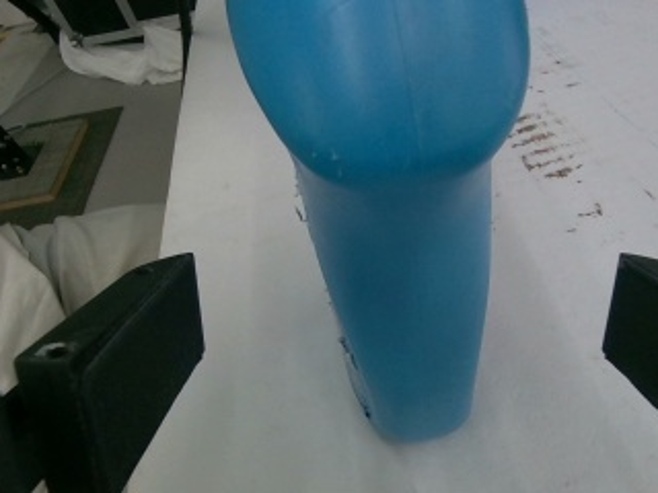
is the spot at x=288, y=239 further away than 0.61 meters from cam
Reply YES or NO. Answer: NO
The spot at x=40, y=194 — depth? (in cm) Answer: 141.6 centimeters or so.
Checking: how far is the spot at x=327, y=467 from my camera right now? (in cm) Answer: It's about 17.5 centimeters away.
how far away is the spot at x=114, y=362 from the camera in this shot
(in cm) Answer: Maybe 6.7 centimeters.
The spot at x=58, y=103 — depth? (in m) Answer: It's about 1.826 meters away.
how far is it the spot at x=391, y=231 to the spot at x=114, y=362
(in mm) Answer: Roughly 48 millimeters.
